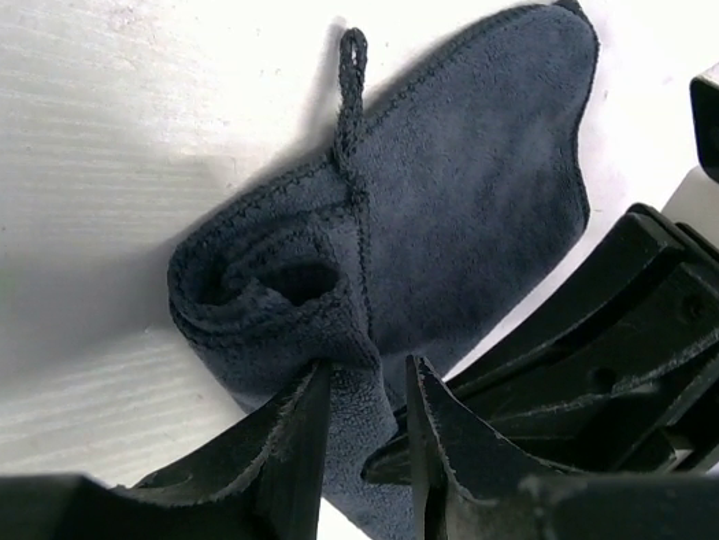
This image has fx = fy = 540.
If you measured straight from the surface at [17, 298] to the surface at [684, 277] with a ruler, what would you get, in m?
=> roughly 0.171 m
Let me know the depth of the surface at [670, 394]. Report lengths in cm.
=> About 15.4 cm from the camera.
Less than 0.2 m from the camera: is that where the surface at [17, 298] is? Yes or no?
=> yes
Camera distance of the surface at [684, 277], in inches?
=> The camera is 5.8 in from the surface at [684, 277].
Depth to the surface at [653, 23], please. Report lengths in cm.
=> Around 25.1 cm.
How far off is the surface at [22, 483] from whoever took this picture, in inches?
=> Around 1.4 in.
